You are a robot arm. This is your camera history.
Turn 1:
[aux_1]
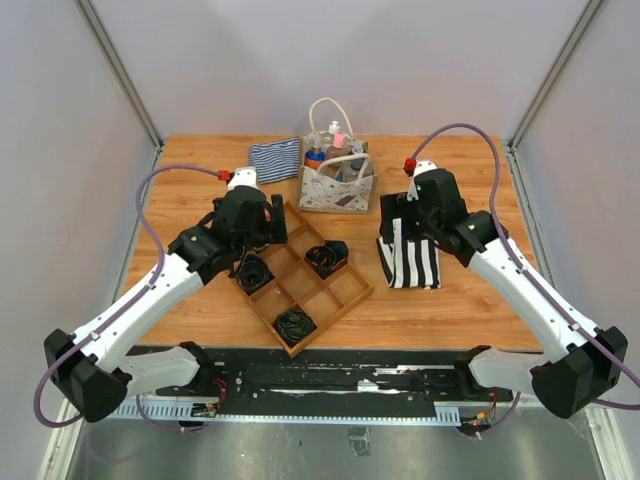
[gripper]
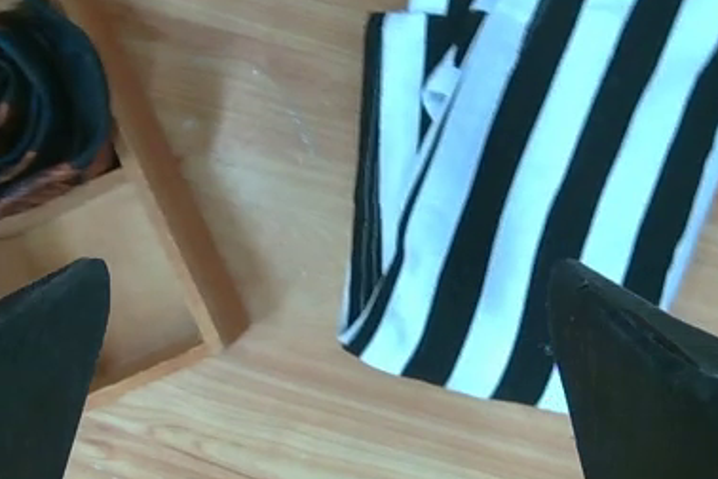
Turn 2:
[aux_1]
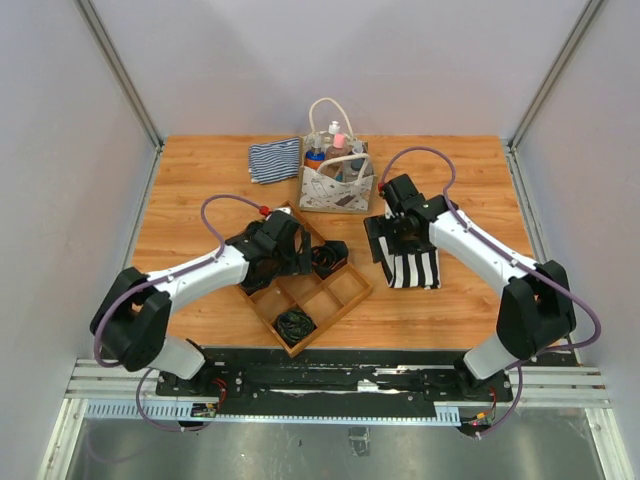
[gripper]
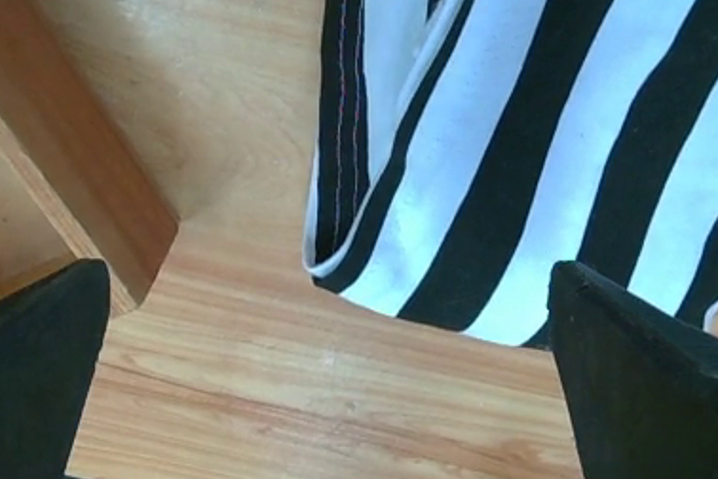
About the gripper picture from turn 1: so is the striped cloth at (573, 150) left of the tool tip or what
no
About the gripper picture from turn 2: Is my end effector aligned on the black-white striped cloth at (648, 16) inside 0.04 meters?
no
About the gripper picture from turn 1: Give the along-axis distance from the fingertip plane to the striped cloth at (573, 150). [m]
The fingertips would draw level with the striped cloth at (573, 150) after a forward move of 0.129 meters.
